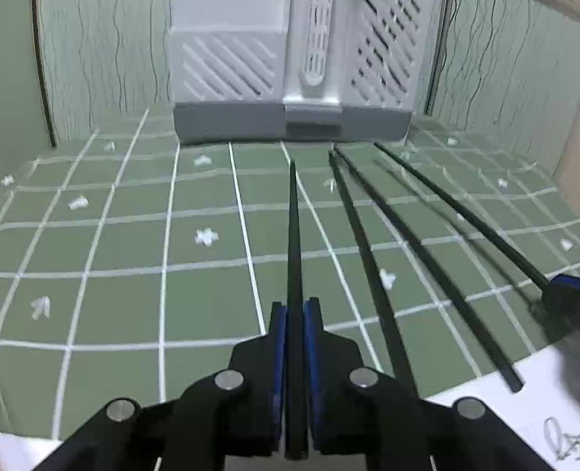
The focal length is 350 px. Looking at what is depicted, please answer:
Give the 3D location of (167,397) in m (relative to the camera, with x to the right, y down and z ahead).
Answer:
(-0.051, 0.068, 0.127)

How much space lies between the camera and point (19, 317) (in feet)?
0.464

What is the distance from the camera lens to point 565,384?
0.435ft

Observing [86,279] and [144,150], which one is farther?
[144,150]

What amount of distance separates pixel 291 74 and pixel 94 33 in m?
0.583

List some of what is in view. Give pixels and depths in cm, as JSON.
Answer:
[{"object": "grey utensil holder", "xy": [292, 83], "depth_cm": 29.5}]

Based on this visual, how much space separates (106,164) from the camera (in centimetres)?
27.2

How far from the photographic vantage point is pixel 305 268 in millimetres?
194

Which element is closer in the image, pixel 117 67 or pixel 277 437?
pixel 277 437

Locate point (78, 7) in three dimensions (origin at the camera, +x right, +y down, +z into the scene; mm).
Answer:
(-460, -490, 520)

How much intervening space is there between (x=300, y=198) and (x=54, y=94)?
76.9 centimetres

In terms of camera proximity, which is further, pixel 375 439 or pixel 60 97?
pixel 60 97

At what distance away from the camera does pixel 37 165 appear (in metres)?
0.260

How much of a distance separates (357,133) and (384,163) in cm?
4.5

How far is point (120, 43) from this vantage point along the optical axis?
585 millimetres

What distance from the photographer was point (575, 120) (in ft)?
2.046

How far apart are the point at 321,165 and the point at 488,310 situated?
17.8cm

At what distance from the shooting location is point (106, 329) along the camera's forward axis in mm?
149
